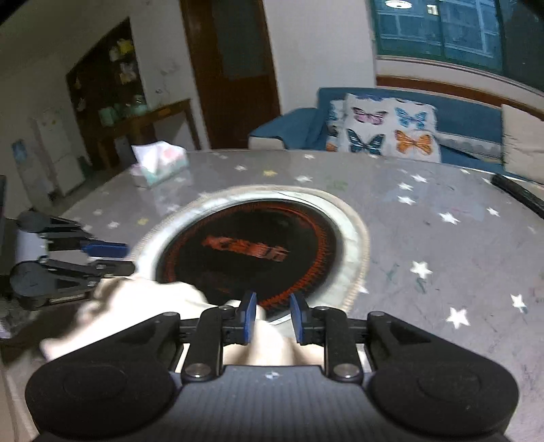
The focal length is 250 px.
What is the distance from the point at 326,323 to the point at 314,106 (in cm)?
203.7

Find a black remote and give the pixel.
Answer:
(516,194)

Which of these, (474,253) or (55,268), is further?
(474,253)

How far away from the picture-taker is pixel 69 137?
9.792 feet

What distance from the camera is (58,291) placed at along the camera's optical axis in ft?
0.50

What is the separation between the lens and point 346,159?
0.48 m

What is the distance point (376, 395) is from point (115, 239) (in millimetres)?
437

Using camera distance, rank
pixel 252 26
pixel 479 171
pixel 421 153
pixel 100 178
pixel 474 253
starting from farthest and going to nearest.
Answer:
pixel 100 178, pixel 252 26, pixel 421 153, pixel 479 171, pixel 474 253

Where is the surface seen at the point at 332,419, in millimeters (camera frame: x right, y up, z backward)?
(12, -37, -39)

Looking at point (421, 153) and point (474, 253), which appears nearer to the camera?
point (474, 253)

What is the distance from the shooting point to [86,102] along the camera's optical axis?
286.9 cm

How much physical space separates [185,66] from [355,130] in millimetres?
1858

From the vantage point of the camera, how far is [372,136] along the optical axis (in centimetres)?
125.6

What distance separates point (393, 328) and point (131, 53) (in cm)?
351.7

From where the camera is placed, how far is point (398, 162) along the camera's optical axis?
448 mm

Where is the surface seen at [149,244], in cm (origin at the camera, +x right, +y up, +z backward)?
(-18.3, -1.4, -34.6)

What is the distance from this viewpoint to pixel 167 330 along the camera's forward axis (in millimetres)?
73

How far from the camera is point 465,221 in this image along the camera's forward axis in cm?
27.4
